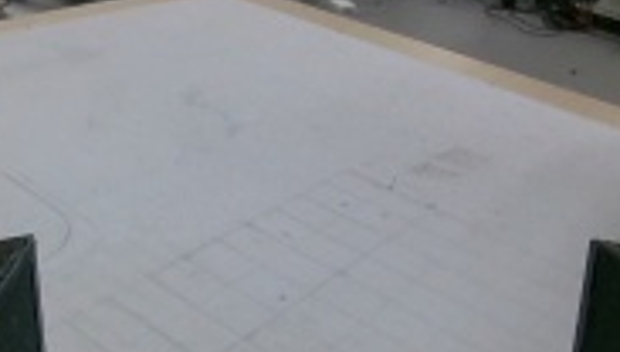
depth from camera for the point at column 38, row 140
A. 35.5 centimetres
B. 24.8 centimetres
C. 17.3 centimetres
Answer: A. 35.5 centimetres
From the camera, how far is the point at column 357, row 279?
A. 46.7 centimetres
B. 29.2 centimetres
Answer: B. 29.2 centimetres
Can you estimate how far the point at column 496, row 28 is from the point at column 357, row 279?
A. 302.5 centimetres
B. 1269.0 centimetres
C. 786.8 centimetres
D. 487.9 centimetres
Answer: A. 302.5 centimetres
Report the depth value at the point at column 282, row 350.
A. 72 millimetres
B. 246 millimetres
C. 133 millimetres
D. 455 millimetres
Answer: B. 246 millimetres
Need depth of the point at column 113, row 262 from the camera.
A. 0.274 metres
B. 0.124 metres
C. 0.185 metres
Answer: A. 0.274 metres
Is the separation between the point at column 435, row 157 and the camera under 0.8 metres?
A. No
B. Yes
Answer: B. Yes
